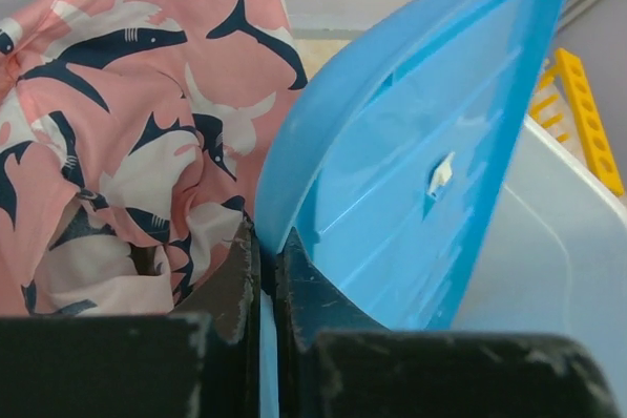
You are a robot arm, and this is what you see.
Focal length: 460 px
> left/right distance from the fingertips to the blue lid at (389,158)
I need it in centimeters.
4.5cm to the right, more or less.
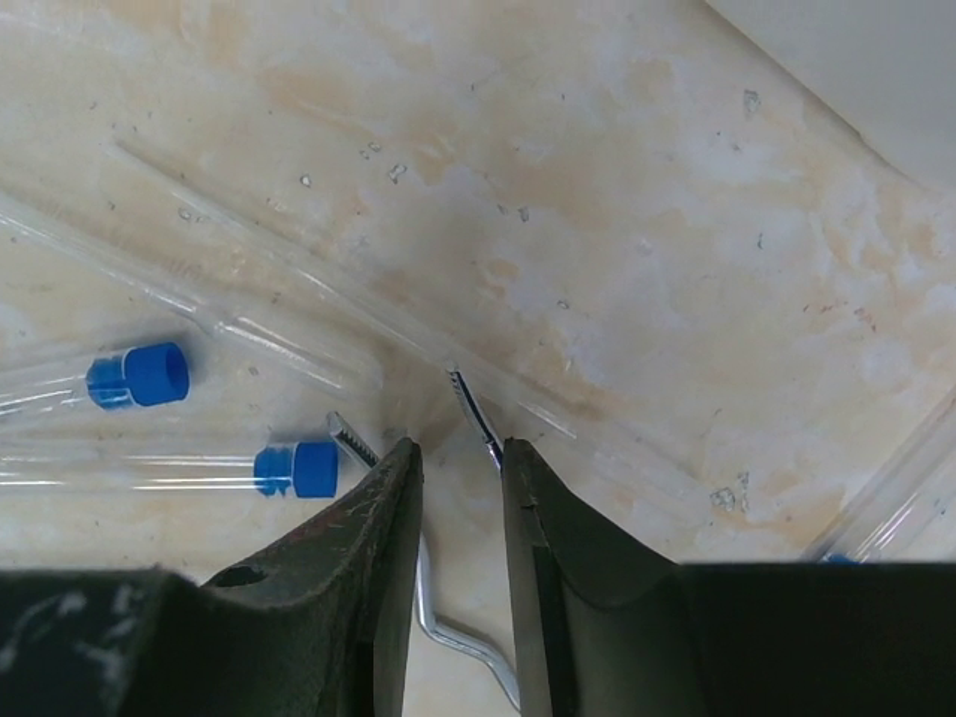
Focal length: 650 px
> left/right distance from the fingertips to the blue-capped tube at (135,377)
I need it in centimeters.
6.6cm to the left, more or less.
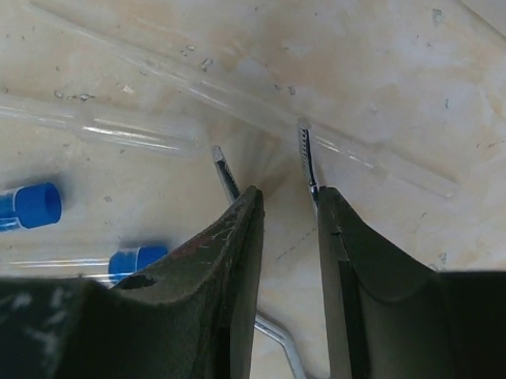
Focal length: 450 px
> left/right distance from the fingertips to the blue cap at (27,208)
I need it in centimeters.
7.6cm to the left, more or less.
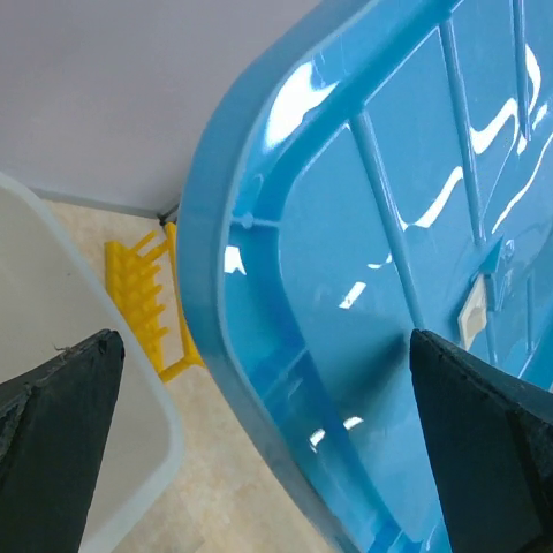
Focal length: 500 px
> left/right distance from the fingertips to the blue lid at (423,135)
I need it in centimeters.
4.1cm to the right, more or less.
